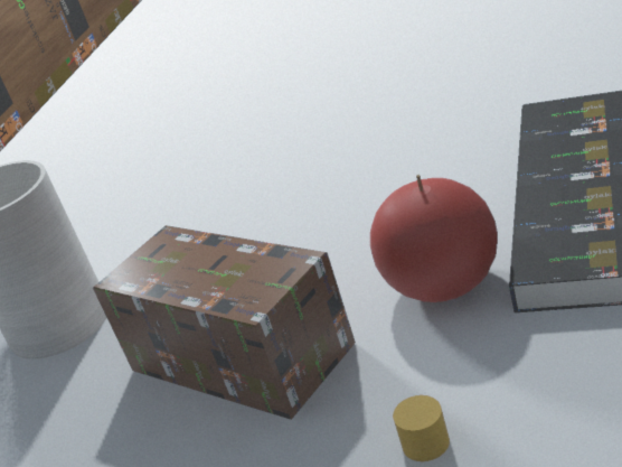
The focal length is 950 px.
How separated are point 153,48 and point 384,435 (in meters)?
0.757

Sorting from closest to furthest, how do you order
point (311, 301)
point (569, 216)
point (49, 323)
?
1. point (311, 301)
2. point (569, 216)
3. point (49, 323)

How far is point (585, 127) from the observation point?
26.47 inches

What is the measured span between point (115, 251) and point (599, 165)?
36.9 centimetres

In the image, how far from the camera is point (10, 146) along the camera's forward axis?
39.38 inches

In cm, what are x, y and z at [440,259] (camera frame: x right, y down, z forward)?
(7.4, 1.5, 54.1)

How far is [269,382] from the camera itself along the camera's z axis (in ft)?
1.705

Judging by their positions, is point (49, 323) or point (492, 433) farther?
point (49, 323)

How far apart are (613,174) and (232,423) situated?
29.1 centimetres

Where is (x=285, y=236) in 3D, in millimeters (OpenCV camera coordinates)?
(-18, 2, 697)

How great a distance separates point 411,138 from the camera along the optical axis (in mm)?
774

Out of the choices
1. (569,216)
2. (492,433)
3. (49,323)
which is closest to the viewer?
(492,433)

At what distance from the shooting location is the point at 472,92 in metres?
0.814

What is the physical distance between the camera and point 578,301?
21.42 inches

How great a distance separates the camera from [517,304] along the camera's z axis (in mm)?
554

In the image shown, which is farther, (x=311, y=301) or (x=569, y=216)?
(x=569, y=216)

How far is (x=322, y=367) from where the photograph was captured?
0.547 metres

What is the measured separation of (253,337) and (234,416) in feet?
0.222

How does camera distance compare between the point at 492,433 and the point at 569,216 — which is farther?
the point at 569,216

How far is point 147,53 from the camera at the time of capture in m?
1.137

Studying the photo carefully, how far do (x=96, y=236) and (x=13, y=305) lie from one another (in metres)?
0.159

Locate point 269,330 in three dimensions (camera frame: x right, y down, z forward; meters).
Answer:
(-0.022, 0.052, 0.504)

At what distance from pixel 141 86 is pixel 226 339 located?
23.08 inches
